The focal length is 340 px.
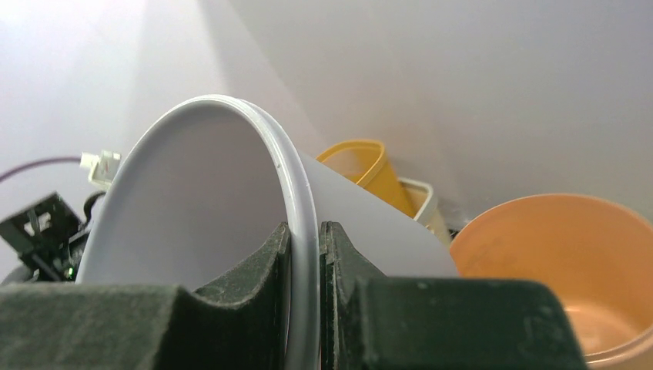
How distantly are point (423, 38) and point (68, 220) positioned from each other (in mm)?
615

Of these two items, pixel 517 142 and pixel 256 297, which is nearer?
pixel 256 297

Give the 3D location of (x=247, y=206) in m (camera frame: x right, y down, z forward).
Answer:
(-0.063, 0.014, 0.267)

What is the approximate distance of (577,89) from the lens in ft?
1.540

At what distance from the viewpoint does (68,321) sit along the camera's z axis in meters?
0.031

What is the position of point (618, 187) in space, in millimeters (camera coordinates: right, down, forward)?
(460, -1, 520)

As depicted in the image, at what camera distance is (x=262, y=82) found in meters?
0.934

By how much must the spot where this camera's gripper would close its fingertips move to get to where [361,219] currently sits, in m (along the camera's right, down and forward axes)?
(0.028, 0.000, 0.039)

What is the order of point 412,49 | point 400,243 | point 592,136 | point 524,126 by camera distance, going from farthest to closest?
point 412,49, point 524,126, point 592,136, point 400,243

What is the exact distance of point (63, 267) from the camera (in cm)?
43.1

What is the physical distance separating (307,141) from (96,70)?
57.6 centimetres

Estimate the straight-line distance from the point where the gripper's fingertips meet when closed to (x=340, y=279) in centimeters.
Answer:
7.1

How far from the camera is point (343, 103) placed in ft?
2.865

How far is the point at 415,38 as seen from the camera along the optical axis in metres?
0.602

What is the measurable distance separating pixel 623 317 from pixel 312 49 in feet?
2.574

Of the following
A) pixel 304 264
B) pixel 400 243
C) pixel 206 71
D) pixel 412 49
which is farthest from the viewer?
pixel 206 71

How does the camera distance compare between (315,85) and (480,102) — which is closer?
(480,102)

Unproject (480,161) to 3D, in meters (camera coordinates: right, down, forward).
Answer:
(0.316, -0.055, 0.685)

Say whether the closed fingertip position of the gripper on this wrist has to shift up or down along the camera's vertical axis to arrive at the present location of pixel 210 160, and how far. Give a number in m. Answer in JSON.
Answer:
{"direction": "up", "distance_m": 0.038}

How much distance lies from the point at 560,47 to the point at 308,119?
0.686 metres

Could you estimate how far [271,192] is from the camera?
257 mm

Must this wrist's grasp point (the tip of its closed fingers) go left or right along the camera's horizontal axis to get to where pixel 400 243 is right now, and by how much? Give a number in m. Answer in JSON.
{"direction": "right", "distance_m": 0.053}

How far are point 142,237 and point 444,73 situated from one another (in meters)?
0.557

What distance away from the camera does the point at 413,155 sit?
2.682 ft

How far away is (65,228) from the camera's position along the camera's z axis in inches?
16.85

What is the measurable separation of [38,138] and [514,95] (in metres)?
1.102
